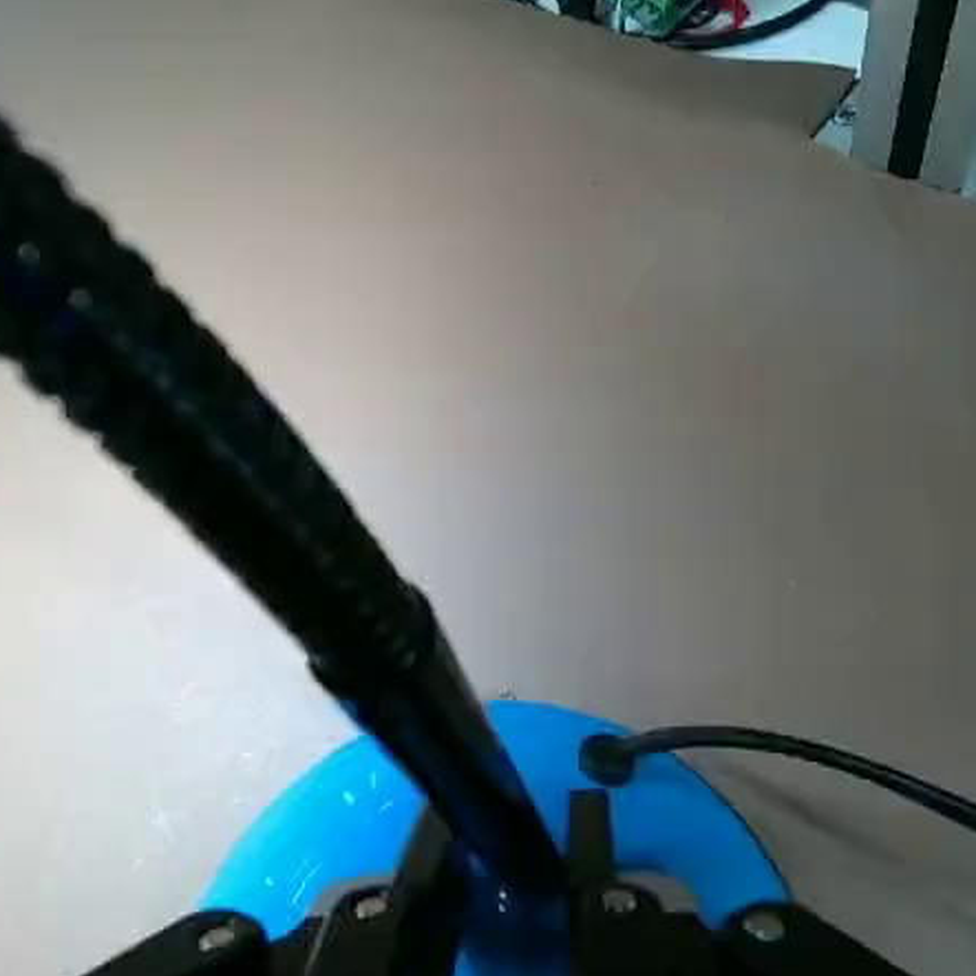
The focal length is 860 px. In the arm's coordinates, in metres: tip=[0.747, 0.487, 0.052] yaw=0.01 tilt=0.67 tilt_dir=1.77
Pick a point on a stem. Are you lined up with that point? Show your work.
Stem: at (226, 469)
Where the gripper would land if lowered vertically: (525, 826)
Gap right in the picture ≈ 0.004 m
Gap up in the picture ≈ -0.001 m
Picture right, in the arm's axes = (cos(yaw), sin(yaw)) = (cos(0.01), sin(0.01)) = (1.000, 0.010)
Picture up, in the arm's axes = (-sin(yaw), cos(yaw)) = (-0.010, 1.000)
Move = gap right × picture right + gap up × picture up = 0.004 × (1.000, 0.010) + (-0.001) × (-0.010, 1.000) = (0.004, -0.001) m
New position = tip + move = (0.747, 0.487) + (0.004, -0.001) = (0.751, 0.486) m
Length of the move = √(0.004² + (-0.001)²) = 0.004 m
Lined up (within 0.02 m)? 0.004 < 0.02, so yes
